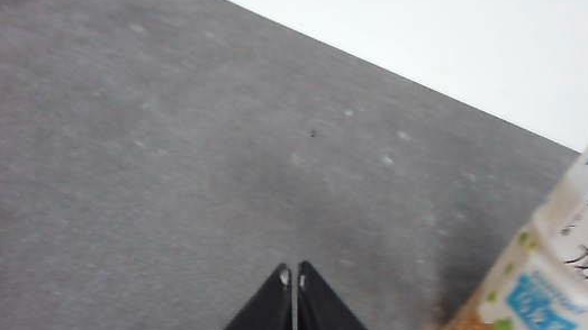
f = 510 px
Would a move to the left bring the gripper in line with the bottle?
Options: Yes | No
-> No
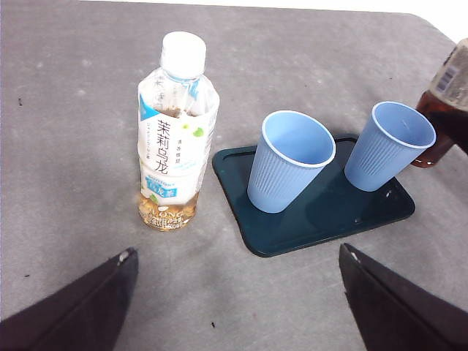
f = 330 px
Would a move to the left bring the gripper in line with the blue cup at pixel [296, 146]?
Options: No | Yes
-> No
